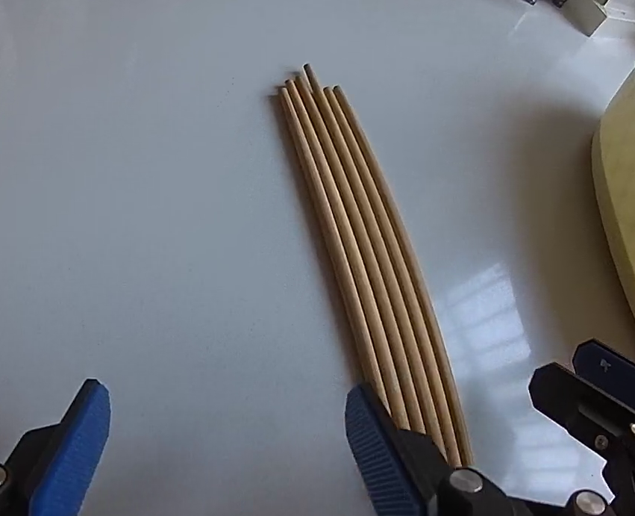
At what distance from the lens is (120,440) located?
14.5cm

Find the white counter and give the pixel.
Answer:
[6,220]

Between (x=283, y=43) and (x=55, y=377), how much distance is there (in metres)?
0.21

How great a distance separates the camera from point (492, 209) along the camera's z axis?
24.4 centimetres

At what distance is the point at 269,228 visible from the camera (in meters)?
0.20

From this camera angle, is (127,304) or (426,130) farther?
(426,130)

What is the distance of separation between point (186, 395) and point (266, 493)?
48mm

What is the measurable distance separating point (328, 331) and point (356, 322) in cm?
1.2

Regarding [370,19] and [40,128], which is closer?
[40,128]

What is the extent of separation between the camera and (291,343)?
0.18 meters

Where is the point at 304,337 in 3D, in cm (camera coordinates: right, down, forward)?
(-0.5, 3.2, 18.3)

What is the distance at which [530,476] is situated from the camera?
7.55 inches

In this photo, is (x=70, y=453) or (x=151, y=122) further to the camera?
(x=151, y=122)

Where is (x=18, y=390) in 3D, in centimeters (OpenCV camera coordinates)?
(-10.9, 5.0, 13.8)

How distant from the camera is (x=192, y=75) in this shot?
0.22m

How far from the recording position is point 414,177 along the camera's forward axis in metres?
0.23

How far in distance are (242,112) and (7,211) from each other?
121mm

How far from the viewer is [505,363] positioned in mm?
210
